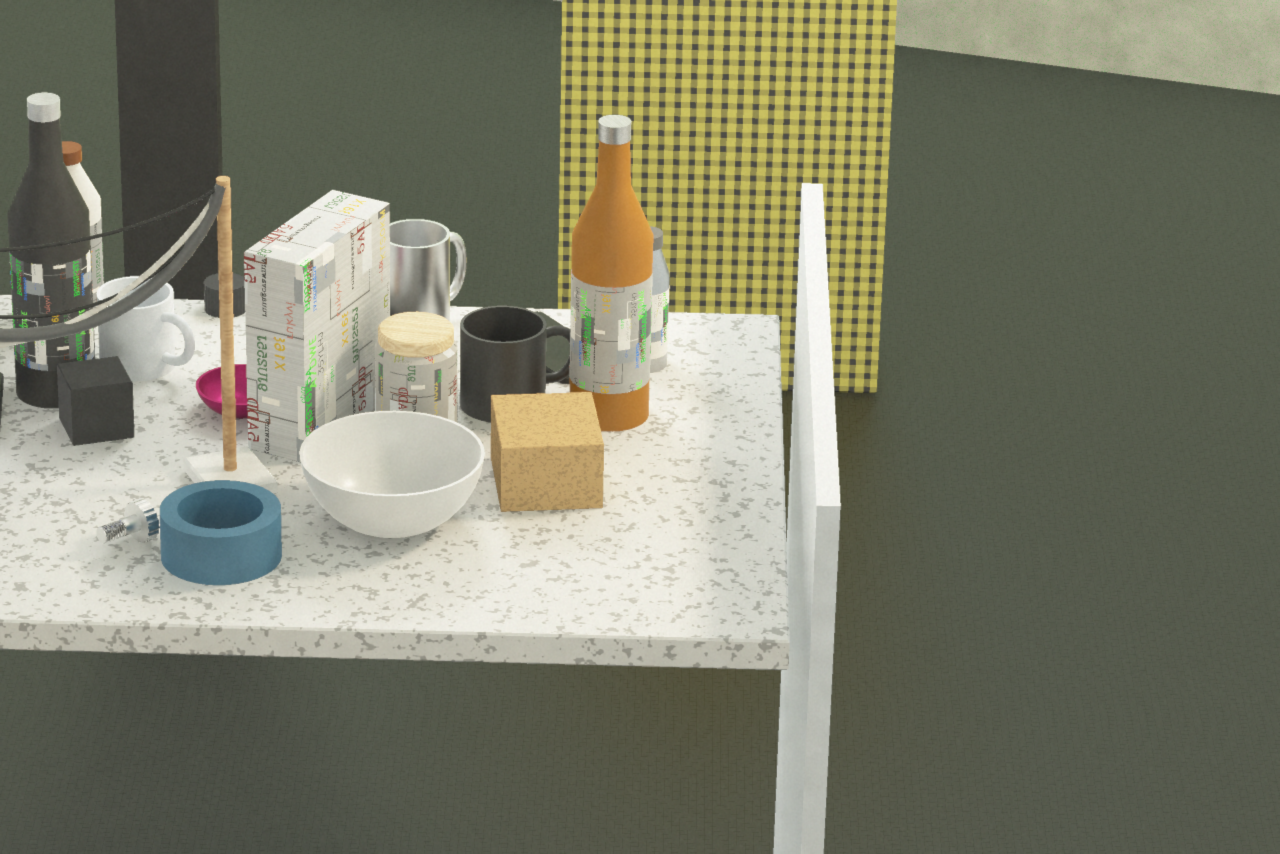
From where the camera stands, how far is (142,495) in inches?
154.27

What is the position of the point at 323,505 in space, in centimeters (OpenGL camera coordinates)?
(-28.2, -7.0, -383.4)

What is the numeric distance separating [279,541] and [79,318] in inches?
10.42

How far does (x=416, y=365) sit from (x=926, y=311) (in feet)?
7.21

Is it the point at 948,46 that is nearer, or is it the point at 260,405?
the point at 260,405

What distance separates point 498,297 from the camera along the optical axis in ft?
19.95

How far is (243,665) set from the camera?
5151 millimetres

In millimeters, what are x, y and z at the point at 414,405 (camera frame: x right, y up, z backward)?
(-209, 20, -3979)

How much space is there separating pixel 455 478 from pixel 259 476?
18.1cm

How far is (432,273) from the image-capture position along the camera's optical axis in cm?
416.7

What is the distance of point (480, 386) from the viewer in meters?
4.05

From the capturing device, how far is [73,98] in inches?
263.30

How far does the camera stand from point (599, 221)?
3968 mm

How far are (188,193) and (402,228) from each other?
1.28 m

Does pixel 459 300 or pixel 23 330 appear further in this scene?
pixel 459 300

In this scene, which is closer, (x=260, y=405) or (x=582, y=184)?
(x=260, y=405)

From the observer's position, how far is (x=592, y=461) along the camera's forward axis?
3892 millimetres

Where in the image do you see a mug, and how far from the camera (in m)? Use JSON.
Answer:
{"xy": [424, 267], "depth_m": 4.160}
